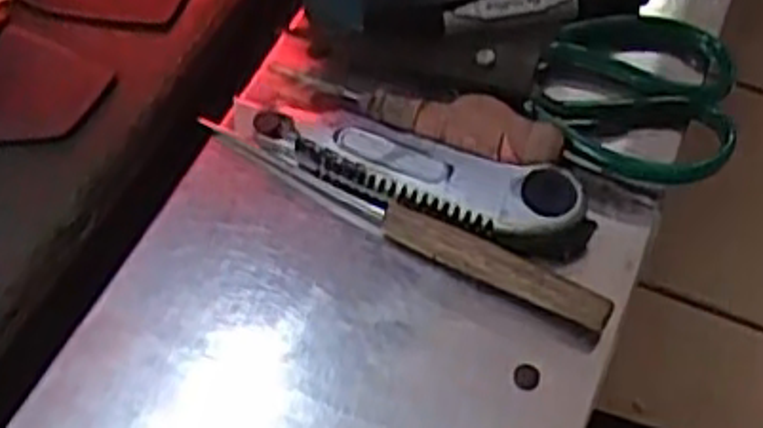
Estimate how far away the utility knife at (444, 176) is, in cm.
47.7
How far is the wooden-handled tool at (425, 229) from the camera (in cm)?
46.7
